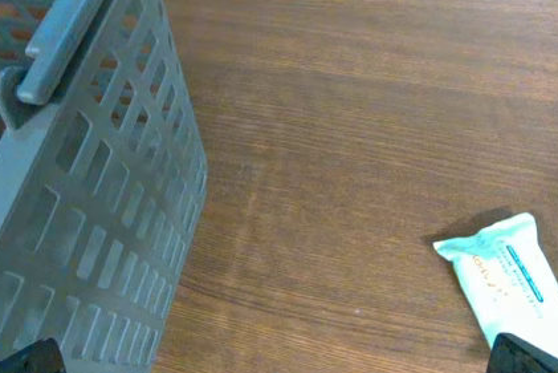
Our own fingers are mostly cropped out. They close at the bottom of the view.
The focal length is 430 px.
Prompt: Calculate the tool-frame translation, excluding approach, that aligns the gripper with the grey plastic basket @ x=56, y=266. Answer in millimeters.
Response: left: 99 mm, then down: 34 mm

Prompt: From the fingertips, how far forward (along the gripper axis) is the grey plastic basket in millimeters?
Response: around 88 mm

